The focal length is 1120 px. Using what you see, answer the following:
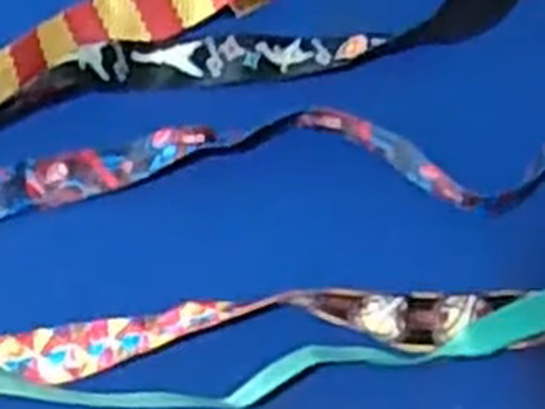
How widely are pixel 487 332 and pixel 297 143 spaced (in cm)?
9.6

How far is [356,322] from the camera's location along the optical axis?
381 millimetres

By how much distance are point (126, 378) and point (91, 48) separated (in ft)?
0.40

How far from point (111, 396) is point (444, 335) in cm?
11.5

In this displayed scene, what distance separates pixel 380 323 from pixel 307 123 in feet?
0.26

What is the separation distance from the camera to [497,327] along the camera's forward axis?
1.266 ft

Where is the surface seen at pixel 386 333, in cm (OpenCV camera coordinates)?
(3.8, 4.3, 37.9)

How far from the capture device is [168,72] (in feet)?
1.38

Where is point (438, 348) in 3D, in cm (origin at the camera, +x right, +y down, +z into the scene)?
(5.5, 4.8, 37.8)

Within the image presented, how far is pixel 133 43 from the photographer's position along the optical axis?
41.6 cm

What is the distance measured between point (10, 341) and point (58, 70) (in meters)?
0.10

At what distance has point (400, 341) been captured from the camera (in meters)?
0.38

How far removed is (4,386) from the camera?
358mm

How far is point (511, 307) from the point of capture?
38.8cm

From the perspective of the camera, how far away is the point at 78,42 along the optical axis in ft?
1.36

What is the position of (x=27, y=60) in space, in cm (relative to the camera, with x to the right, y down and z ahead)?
(-8.9, -5.2, 39.9)

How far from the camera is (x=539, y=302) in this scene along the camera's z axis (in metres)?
0.39

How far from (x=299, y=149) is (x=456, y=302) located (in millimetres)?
80
